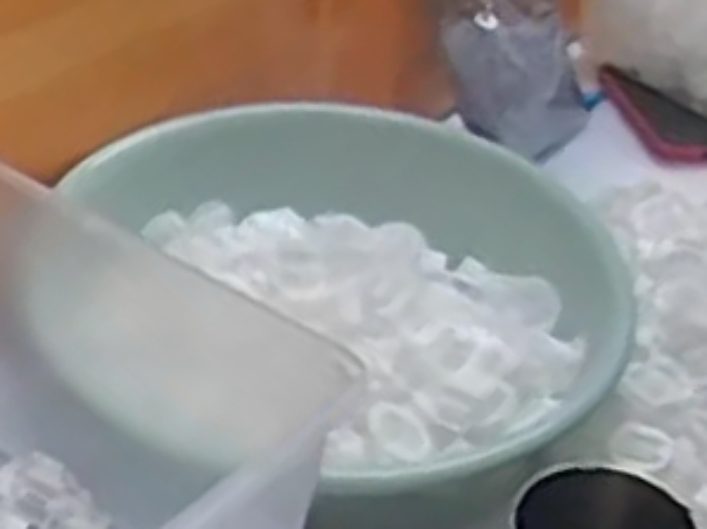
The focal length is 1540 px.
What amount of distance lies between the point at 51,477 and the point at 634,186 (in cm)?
48.6

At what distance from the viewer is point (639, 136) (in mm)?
1084

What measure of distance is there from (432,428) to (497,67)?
1.224 feet

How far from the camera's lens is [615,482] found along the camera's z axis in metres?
0.690

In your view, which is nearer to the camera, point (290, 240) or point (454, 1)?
point (290, 240)

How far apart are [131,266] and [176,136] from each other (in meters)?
0.244

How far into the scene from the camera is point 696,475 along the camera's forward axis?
0.789 metres

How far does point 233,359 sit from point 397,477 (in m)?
0.095

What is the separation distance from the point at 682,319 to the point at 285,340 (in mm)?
361

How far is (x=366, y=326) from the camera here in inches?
29.80

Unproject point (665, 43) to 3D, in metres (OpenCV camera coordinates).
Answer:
(0.226, -0.160, 1.113)

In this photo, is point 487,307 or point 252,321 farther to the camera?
point 487,307

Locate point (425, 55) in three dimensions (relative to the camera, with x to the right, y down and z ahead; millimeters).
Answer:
(48, -138, 1018)

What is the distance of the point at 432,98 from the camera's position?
105.2 cm

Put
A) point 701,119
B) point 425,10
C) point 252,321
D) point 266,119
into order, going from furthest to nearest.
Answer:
point 701,119, point 425,10, point 266,119, point 252,321

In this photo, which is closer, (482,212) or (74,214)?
(74,214)

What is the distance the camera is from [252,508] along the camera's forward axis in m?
0.591

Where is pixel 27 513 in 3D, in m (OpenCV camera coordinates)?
(-0.140, 0.107, 0.670)

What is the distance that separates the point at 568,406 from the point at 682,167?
0.360 m

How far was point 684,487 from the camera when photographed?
78.3cm

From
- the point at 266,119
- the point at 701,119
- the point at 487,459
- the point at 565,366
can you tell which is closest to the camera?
the point at 487,459

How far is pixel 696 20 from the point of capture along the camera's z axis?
3.758 ft

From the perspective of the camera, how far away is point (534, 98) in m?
1.051
